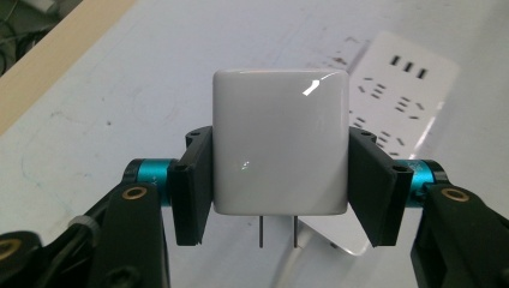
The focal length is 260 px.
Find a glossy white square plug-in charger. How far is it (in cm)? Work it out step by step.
Location: (280, 135)
Endpoints: (280, 70), (280, 214)
Size in the image = 214 - 70 = 144 px
Physical size ~ 5.2 cm
Distance from the camera = focal length * physical size / size in the image = 260 * 5.2 / 144 = 9.4 cm
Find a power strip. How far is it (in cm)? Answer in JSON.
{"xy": [401, 79], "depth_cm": 25.2}
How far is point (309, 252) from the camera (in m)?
0.235
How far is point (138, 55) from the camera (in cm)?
31.3
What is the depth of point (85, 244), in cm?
6.3
